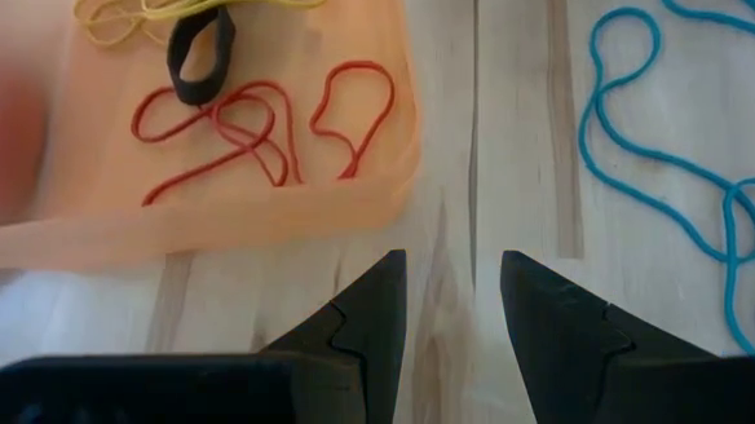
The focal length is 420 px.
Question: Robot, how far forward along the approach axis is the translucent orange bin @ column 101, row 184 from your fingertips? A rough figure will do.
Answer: approx. 8 cm

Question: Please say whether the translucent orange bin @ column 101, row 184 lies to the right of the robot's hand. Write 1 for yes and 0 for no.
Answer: 0

